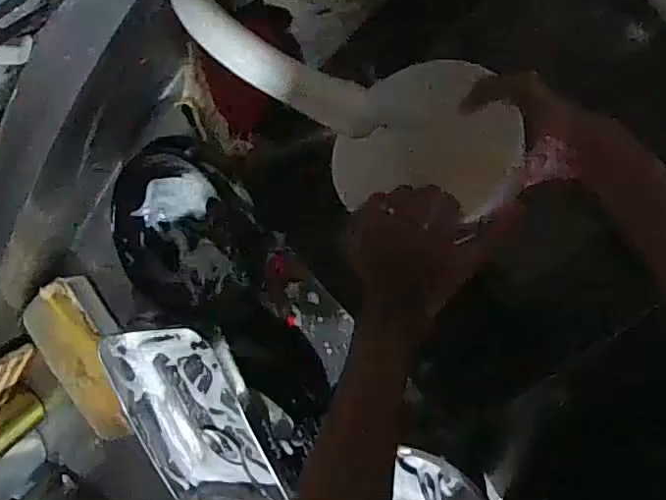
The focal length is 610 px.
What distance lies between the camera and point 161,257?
733 mm

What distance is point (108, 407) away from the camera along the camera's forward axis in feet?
3.04

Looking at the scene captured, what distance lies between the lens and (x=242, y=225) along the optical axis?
0.70 metres

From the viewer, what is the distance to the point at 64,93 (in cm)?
55.3
